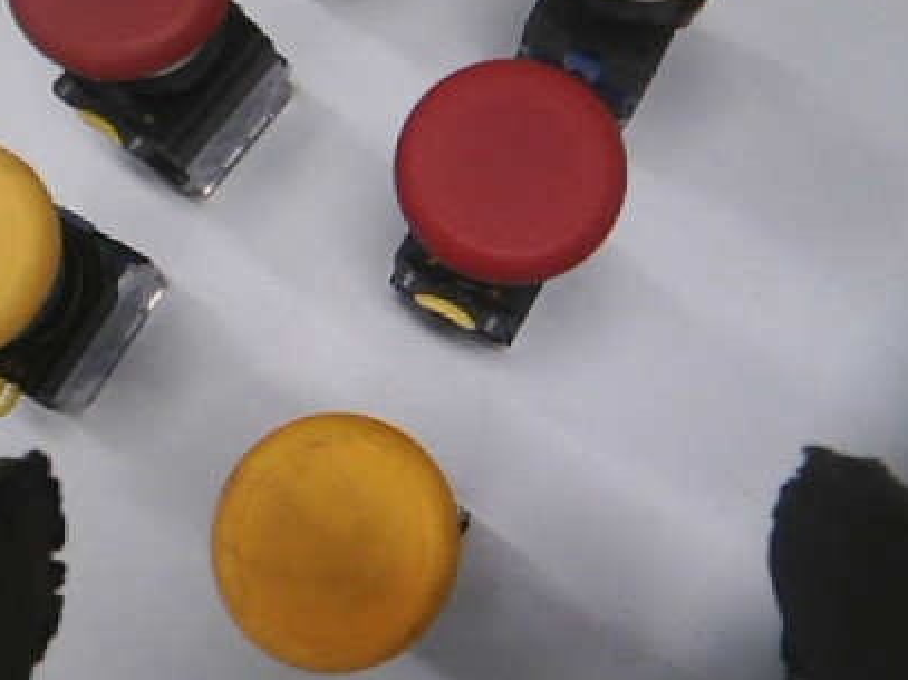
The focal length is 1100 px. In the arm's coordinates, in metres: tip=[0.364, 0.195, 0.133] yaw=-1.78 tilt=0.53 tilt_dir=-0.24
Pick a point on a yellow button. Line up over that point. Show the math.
Yellow button: pixel (340, 518)
Going straight down, the gripper lands at: (403, 558)
Gap right in the image ≈ -0.009 m
Gap up in the image ≈ 0.005 m
Image right, in the arm's axes = (cos(yaw), sin(yaw)) = (cos(-1.78), sin(-1.78)) = (-0.208, -0.978)
Image up, in the arm's axes = (-sin(yaw), cos(yaw)) = (0.978, -0.208)
Move = gap right × image right + gap up × image up = -0.009 × (-0.208, -0.978) + 0.005 × (0.978, -0.208) = (0.007, 0.008) m
New position = tip + move = (0.364, 0.195) + (0.007, 0.008) = (0.371, 0.203) m
Length of the move = √(0.007² + 0.008²) = 0.011 m
Already lined up (within 0.02 m)? 0.011 < 0.02, so yes
